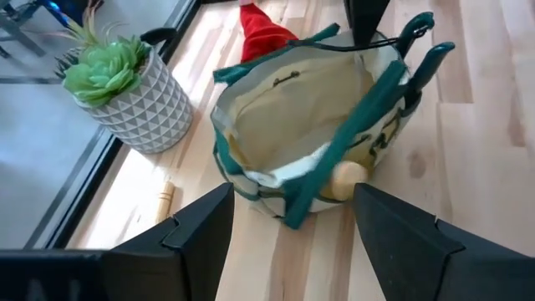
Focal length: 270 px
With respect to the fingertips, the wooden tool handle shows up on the right side of the frame.
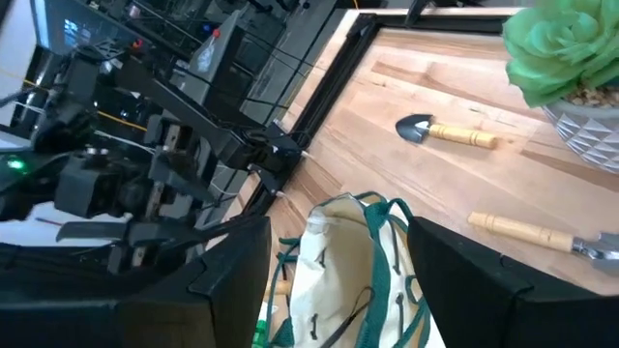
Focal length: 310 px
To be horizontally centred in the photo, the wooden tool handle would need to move left.
